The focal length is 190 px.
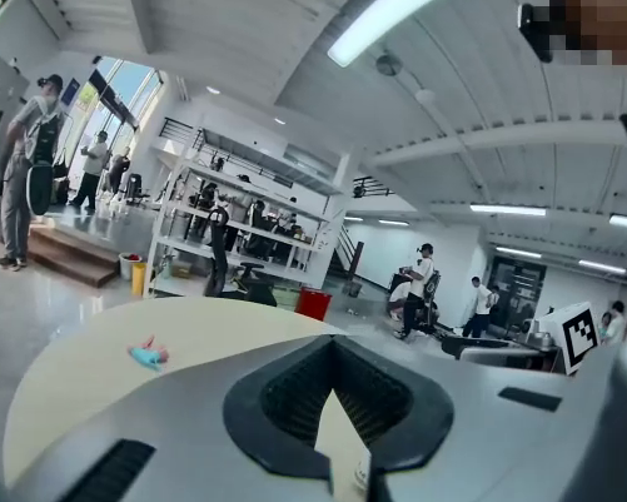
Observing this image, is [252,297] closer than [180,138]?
Yes

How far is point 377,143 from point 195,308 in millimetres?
3175

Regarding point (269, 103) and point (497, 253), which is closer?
point (269, 103)

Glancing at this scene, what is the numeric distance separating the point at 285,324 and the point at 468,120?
8.539 ft

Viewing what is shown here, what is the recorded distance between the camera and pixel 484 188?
7.455 feet

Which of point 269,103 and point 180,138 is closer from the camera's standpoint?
point 269,103

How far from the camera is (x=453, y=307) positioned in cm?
385.7

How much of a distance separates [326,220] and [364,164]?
1.435m

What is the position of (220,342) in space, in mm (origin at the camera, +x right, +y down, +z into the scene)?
(-266, 260, 487)

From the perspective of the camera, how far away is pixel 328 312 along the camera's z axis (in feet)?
10.666

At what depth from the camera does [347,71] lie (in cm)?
151.9

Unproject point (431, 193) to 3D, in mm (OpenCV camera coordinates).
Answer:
(2535, -1252, 3538)

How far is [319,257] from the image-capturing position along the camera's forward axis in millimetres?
2767

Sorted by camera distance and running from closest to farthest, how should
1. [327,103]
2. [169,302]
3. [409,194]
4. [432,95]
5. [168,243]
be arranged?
1. [169,302]
2. [432,95]
3. [168,243]
4. [327,103]
5. [409,194]

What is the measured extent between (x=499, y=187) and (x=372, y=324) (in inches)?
128.74

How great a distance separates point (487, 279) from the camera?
427.6 cm

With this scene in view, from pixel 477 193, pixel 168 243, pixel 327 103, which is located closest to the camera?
pixel 168 243

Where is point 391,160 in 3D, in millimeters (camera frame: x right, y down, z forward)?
(1230, -1454, 2695)

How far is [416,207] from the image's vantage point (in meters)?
3.941

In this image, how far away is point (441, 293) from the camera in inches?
164.58

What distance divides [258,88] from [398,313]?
4.902 metres

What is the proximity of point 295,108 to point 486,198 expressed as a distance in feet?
12.096

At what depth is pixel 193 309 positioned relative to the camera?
590 millimetres
